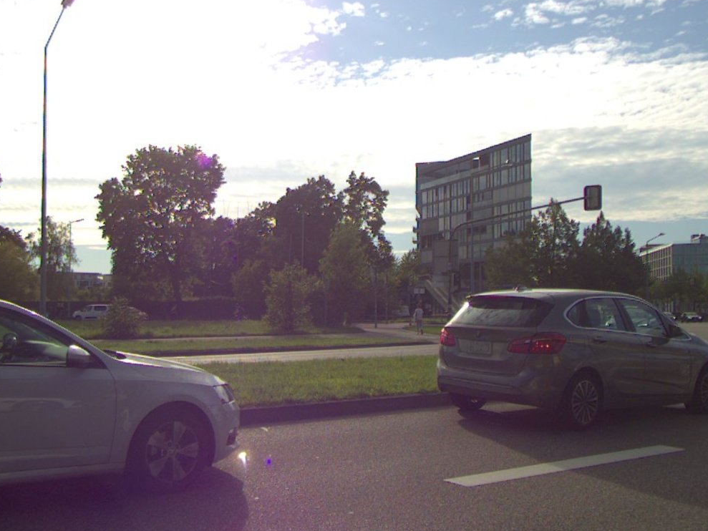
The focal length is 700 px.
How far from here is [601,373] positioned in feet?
28.5

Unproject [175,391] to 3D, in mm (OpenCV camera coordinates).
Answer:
(-1312, 896, 5057)

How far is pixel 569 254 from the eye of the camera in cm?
8069

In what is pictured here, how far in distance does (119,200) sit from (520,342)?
73.6 m

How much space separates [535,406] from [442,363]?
58.3 inches

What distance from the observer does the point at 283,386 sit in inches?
356

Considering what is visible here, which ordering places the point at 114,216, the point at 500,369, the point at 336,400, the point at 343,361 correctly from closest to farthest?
the point at 500,369, the point at 336,400, the point at 343,361, the point at 114,216

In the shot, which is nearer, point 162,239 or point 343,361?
point 343,361

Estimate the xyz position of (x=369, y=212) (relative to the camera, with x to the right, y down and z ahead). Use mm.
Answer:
(1390, -5515, 77230)

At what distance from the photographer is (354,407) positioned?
884cm

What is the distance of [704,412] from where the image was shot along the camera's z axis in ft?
31.8

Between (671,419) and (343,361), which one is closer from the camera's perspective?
(671,419)

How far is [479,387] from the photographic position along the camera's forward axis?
8508 millimetres

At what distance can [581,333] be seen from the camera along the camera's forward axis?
339 inches

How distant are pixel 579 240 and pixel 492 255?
40.3ft

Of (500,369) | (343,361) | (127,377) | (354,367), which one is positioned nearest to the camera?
(127,377)

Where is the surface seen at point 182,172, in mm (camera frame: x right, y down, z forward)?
(-19042, -9967, 76823)

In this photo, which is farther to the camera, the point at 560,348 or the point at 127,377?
the point at 560,348

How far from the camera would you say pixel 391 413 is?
8.66 metres

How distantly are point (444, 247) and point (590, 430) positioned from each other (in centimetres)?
2747

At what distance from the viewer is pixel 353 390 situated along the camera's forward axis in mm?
9290

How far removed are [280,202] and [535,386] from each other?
72540mm

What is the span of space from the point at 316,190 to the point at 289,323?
43820mm
